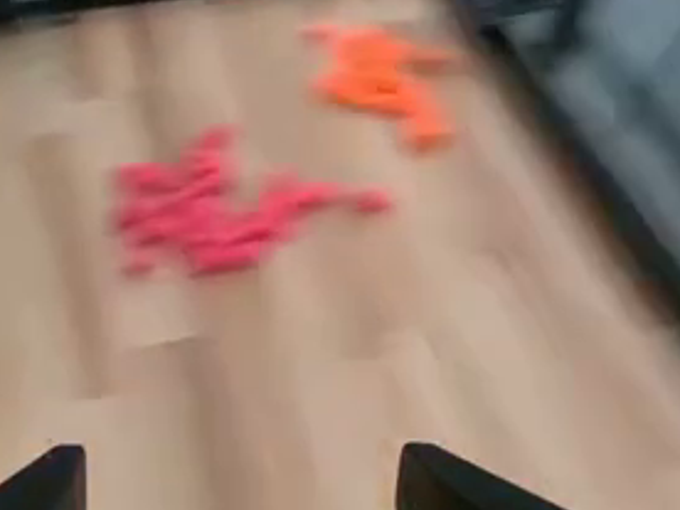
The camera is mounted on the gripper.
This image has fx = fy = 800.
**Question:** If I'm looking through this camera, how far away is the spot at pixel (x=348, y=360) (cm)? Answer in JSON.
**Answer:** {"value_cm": 42.3}

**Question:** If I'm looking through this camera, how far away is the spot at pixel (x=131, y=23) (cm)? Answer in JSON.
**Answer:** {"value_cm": 58.9}

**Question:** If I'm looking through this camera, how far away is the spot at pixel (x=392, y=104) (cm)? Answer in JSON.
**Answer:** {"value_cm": 56.0}

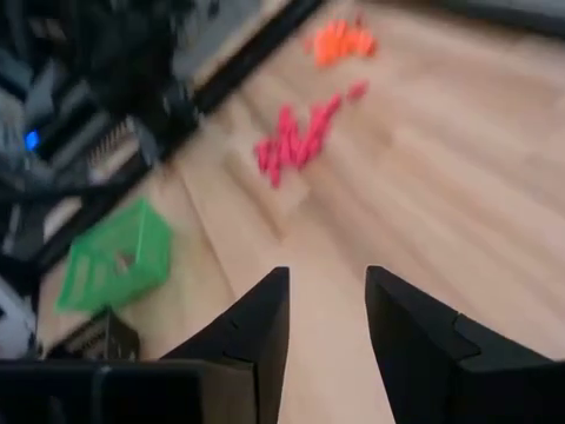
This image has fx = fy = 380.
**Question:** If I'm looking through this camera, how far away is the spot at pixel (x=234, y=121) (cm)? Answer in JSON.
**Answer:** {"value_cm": 59.2}

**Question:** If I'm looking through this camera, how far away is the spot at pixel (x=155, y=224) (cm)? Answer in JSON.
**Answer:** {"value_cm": 50.1}

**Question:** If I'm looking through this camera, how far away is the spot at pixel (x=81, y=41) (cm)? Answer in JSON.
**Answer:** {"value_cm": 40.4}

